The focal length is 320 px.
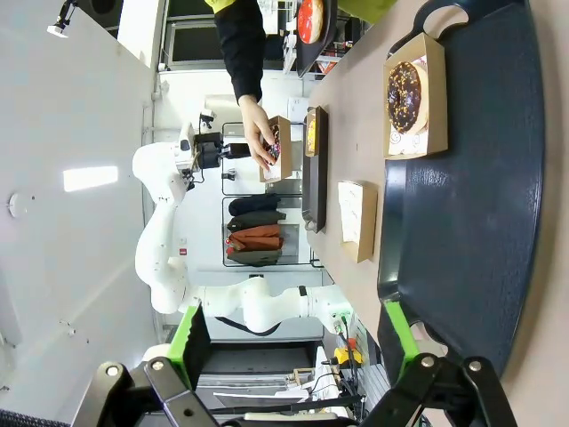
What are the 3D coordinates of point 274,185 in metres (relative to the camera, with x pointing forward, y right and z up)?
(4.369, -0.151, 0.478)

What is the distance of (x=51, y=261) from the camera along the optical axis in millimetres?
1888

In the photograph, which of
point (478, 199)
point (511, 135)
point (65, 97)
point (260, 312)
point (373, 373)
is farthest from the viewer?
point (65, 97)

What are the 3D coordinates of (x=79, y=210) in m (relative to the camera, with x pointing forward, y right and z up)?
(2.320, -1.727, 0.085)

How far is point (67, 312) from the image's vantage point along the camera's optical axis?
2.05 m

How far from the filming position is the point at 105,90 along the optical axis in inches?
101.33

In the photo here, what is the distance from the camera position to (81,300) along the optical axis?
2.29 metres

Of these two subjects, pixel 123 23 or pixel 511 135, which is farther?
pixel 123 23

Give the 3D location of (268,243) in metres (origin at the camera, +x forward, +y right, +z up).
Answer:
(4.256, -0.229, -0.302)

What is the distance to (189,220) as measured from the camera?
14.129ft

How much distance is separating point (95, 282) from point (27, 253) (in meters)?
1.02

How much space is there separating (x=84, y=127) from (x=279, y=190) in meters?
2.69

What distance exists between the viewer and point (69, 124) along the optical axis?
2.07 metres

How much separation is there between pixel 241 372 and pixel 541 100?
16.180 feet

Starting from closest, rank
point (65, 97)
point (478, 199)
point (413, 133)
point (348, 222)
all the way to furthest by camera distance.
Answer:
1. point (478, 199)
2. point (413, 133)
3. point (348, 222)
4. point (65, 97)

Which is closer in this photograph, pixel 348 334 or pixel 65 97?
pixel 348 334

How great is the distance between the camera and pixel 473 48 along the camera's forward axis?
0.26m

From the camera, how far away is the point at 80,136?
7.402 feet

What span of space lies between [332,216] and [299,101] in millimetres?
3726

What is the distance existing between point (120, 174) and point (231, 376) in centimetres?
309.6

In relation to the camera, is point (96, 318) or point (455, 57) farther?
point (96, 318)

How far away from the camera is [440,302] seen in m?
0.34

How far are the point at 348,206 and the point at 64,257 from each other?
2.35 metres
